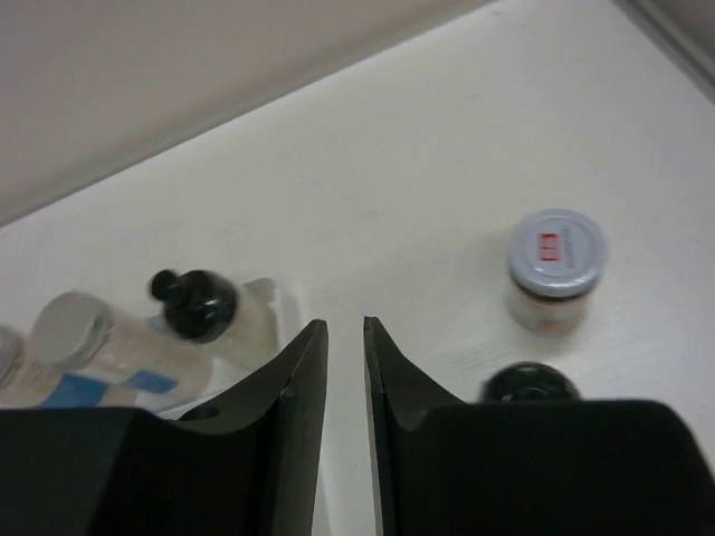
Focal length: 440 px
* **true distance the blue label at [150, 382] to the round silver-lidded jar at [560, 248]:** 34.2 centimeters
* **gripper opening for the round silver-lidded jar at [560, 248]:** 5.6 centimeters
* **the wide silver lid at [70, 328] depth (from camera):** 31.4 centimeters
* **more distant of the blue label at [150, 382] / the round silver-lidded jar at [560, 248]:** the blue label
